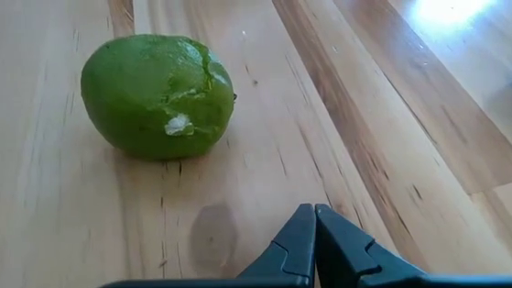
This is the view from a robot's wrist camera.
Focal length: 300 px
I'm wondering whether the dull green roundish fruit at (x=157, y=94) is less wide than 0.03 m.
No.

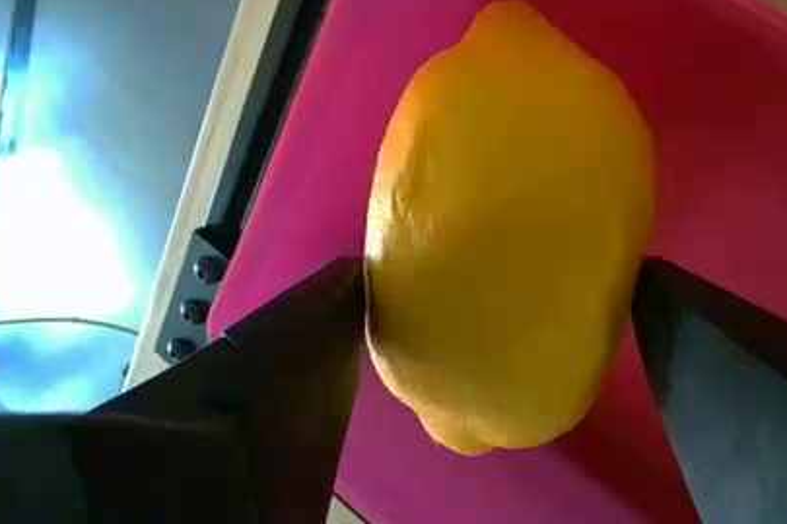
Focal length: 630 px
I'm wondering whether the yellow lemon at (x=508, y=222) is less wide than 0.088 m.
Yes.

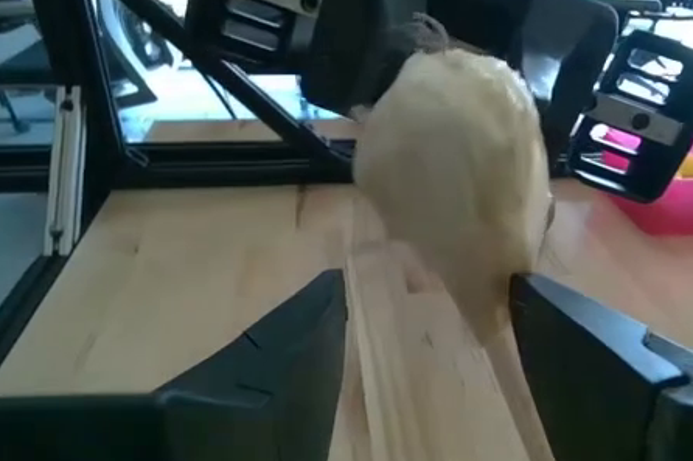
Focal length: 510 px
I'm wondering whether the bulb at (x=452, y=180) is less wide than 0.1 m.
Yes.

